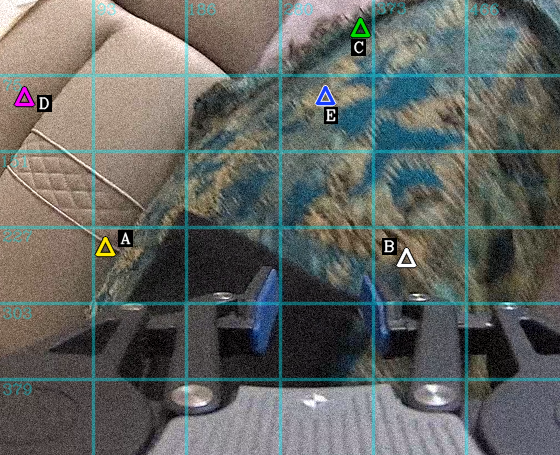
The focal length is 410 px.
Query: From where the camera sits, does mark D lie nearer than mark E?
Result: no
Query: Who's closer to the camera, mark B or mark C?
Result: mark B
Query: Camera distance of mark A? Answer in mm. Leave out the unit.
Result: 570
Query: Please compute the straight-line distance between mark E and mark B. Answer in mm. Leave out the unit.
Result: 177
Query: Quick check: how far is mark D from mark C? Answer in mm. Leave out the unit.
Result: 530
